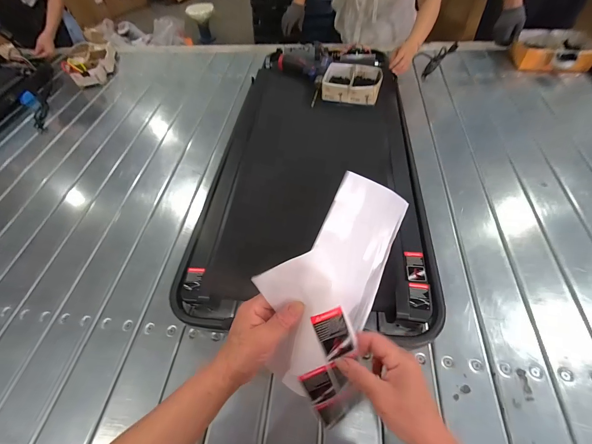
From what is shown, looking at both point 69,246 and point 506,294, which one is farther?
point 69,246

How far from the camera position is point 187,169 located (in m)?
0.897

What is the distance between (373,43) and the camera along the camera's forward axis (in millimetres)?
1322

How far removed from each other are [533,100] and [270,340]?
1284 millimetres

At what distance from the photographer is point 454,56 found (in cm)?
122.9

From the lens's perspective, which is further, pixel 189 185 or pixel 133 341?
pixel 189 185

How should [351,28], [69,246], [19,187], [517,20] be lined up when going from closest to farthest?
1. [69,246]
2. [19,187]
3. [517,20]
4. [351,28]

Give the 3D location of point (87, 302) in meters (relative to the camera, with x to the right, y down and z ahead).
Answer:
(-0.487, 0.189, 0.652)

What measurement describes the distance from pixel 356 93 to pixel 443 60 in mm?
637

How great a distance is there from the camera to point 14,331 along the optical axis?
2.051 ft

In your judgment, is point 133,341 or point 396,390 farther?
point 133,341

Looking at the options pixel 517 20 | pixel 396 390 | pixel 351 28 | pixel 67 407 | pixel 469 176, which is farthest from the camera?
pixel 351 28

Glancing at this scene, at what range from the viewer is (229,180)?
0.752 metres

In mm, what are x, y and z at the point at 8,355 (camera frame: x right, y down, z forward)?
(-631, 293, 614)

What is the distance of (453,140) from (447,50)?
633 mm

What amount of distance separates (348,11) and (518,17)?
681mm

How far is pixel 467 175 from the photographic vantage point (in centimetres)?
82.9

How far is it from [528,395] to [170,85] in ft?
5.145

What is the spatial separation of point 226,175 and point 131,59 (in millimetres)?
1215

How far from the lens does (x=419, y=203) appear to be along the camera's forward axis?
0.682 metres

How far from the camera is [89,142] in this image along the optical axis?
41.70 inches

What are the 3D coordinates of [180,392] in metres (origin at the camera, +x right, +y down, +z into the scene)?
(-0.115, 0.170, 0.279)

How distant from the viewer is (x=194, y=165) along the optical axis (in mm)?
907
